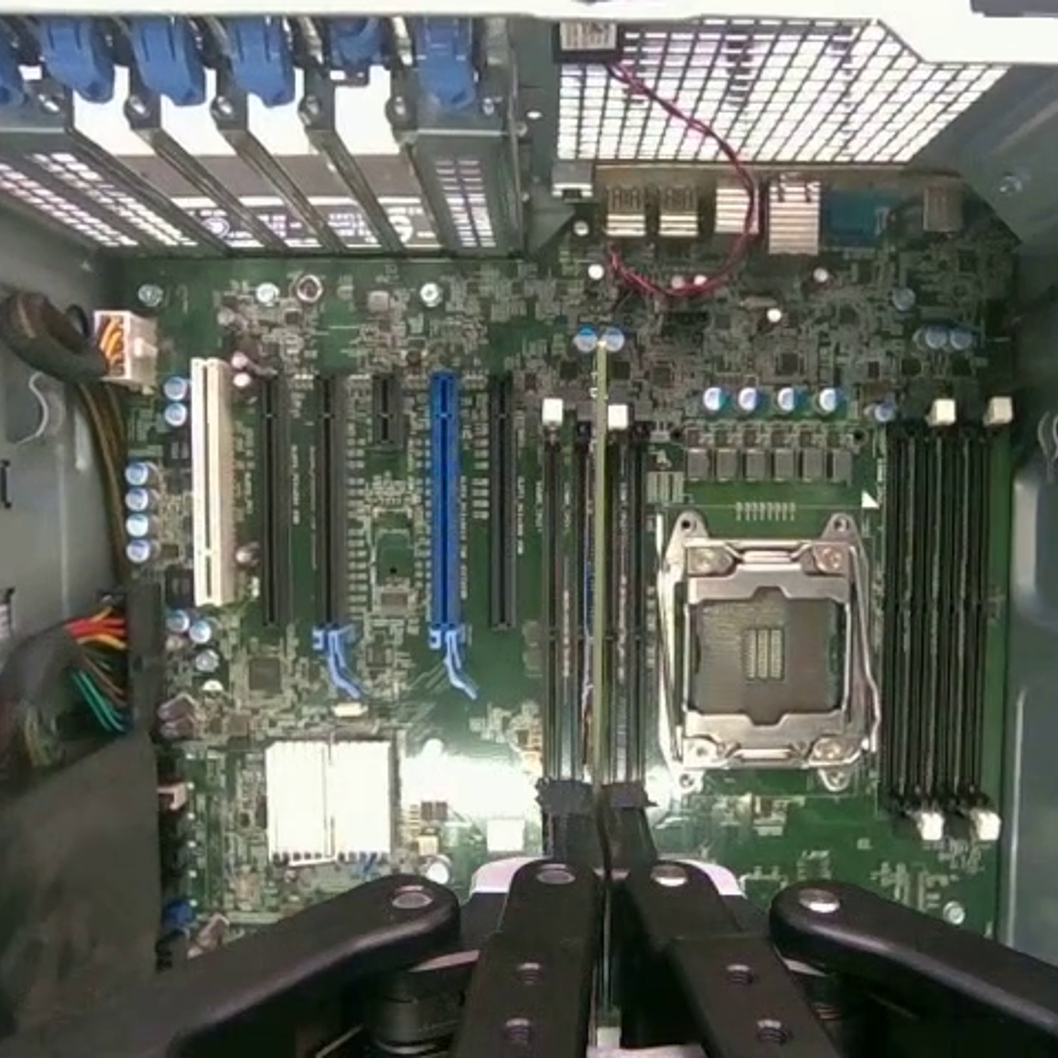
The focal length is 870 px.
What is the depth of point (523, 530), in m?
0.32
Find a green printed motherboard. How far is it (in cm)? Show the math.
Location: (508, 523)
Edge pixels: (167, 591), (1005, 574)
Span in pixels = sqrt((1005 - 167)**2 + (591 - 574)**2) = 838 px
Physical span ~ 30.6 cm
Distance = focal length * physical span / span in pixels = 870 * 30.6 / 838 = 31.8 cm
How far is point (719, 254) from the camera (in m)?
0.31
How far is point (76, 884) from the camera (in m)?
0.25
